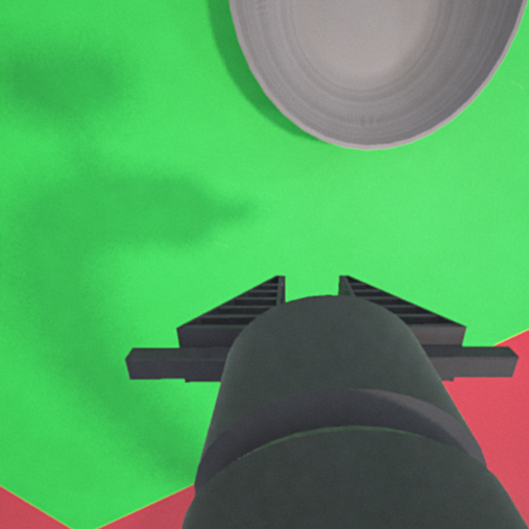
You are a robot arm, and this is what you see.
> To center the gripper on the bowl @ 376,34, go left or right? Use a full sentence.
In the photo, the bowl @ 376,34 is found to the right of the gripper.
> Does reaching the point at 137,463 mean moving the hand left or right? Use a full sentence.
Relative to the gripper, the point at 137,463 is on the left.
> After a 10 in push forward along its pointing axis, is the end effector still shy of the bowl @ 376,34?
no
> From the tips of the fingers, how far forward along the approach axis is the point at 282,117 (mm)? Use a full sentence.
The approach depth from the fingertips to the point at 282,117 is about 116 mm.
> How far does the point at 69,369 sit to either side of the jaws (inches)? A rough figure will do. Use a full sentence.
Lining my fingers up with the point at 69,369 takes a sideways move of 8 in to the left.
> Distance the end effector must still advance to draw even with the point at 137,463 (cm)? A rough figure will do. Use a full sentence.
Looking down the gripper's axis, the fingertips are behind the point at 137,463 by 11 cm.
